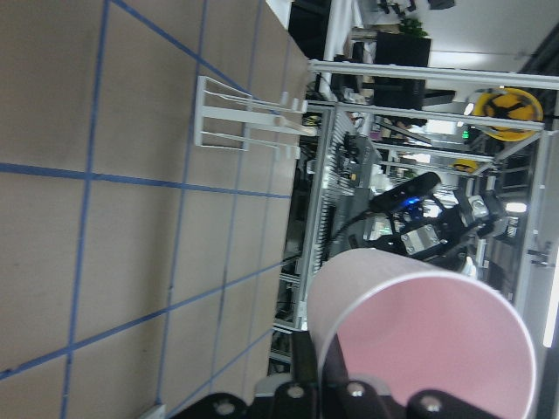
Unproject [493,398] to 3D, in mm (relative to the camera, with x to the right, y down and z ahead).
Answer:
(84, 75, 161)

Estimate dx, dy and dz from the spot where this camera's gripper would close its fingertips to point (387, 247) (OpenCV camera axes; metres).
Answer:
(0.092, -0.021, 0.242)

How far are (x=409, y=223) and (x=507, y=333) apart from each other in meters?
0.253

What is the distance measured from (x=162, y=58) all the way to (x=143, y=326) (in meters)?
0.463

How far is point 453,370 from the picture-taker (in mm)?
182

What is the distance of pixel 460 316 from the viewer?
0.582 feet

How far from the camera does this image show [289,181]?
1.402 metres

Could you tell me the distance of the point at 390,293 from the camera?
0.685ft

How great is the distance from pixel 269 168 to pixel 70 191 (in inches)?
28.51

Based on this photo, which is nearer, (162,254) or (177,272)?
(162,254)

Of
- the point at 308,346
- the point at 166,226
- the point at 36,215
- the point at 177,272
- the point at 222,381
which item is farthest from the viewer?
the point at 222,381

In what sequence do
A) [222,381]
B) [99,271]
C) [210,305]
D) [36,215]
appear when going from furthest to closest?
1. [222,381]
2. [210,305]
3. [99,271]
4. [36,215]

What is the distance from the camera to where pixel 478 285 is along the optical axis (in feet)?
0.513

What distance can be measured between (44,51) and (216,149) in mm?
439

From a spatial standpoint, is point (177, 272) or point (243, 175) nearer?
point (177, 272)

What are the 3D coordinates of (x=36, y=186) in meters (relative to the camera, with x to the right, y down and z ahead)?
(-0.286, -0.029, 0.471)

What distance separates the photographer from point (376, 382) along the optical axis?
126 millimetres

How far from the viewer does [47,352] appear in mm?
528

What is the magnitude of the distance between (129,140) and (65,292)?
23.4 cm

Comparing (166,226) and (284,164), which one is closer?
(166,226)

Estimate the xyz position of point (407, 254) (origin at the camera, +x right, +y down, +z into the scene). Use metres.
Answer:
(0.122, 0.042, 0.392)

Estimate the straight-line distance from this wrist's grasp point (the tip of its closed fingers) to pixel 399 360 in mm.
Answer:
66

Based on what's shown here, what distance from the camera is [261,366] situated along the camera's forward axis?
4.753 feet

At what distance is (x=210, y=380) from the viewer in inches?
41.21

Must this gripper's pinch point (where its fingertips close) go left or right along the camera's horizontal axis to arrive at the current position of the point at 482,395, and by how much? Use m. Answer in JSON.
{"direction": "right", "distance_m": 0.070}

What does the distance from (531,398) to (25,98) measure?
0.510 meters

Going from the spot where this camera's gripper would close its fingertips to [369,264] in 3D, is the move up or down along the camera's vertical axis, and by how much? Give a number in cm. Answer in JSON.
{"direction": "up", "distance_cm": 3.5}
